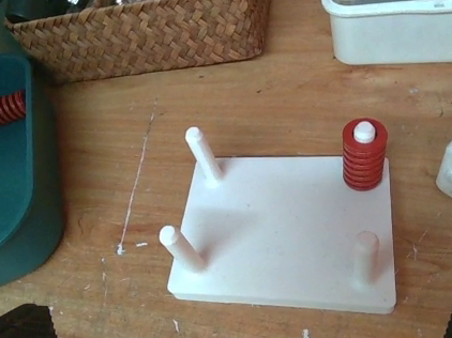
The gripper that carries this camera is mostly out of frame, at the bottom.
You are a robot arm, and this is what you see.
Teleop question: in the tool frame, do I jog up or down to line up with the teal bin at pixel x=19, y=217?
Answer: down
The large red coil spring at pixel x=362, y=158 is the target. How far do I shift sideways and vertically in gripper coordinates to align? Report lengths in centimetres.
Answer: 7.4 centimetres right, 4.2 centimetres down
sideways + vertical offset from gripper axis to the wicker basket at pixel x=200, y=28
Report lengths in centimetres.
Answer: 5.1 centimetres left, 2.2 centimetres up
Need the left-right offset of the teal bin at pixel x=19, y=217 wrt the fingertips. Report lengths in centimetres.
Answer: 17.1 centimetres left
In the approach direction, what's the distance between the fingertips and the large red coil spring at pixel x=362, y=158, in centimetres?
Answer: 18.9 centimetres
